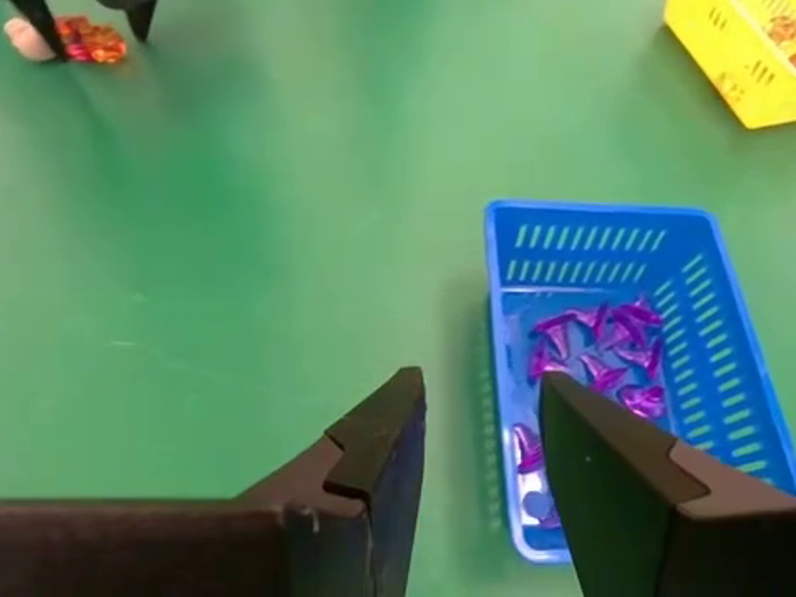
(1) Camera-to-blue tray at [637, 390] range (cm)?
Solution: 26.7 centimeters.
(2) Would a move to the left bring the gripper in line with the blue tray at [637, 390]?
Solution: Nope.
